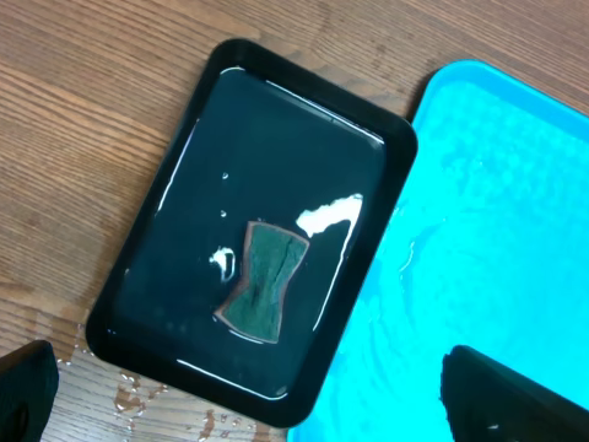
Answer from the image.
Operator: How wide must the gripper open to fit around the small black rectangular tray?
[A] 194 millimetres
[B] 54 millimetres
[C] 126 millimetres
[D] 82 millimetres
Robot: A
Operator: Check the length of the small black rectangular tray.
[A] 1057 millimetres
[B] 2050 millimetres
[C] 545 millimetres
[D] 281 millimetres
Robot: D
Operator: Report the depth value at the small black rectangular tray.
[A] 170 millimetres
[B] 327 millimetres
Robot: B
